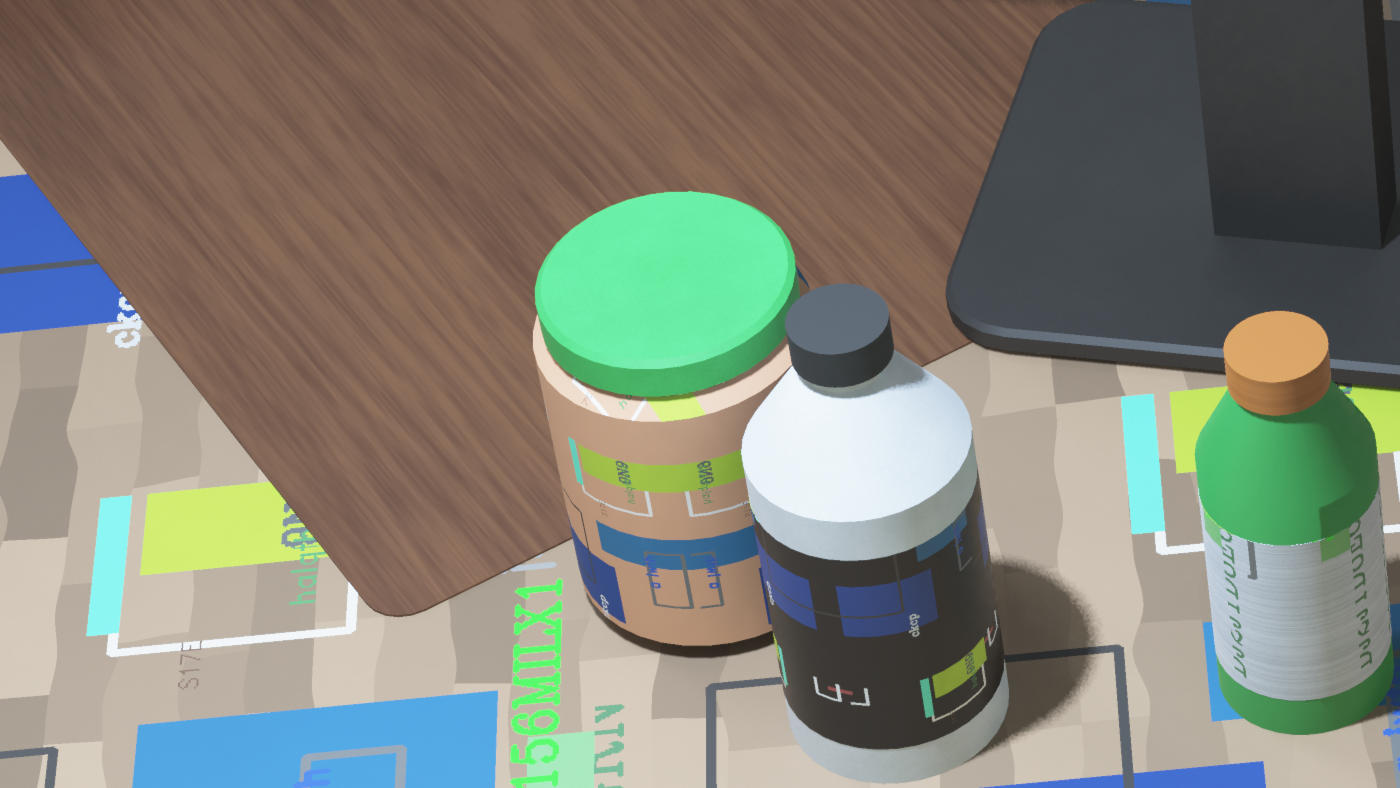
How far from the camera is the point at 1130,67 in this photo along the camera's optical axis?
1.990 meters

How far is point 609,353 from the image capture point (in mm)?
1754

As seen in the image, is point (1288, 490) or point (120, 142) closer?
point (1288, 490)

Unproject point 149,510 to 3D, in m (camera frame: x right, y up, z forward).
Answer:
(-0.177, -0.038, 1.912)

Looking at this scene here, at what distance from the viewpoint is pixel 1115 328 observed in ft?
6.225

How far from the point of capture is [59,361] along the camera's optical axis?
1971 millimetres

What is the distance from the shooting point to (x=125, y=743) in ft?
6.023

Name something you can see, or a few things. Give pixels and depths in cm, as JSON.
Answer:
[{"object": "bottle", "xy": [1293, 535], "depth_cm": 171.5}]

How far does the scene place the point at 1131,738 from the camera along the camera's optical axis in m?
1.780

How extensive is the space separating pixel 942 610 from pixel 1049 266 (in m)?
0.216

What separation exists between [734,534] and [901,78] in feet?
0.906

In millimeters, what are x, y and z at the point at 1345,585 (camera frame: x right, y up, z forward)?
(189, -56, 1734)

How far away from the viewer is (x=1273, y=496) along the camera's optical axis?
1708 mm

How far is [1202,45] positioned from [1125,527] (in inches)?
6.11

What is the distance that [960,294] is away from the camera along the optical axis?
75.55 inches

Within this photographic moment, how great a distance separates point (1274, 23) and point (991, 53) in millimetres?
186

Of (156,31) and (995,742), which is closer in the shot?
(995,742)

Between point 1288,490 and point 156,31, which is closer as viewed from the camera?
point 1288,490
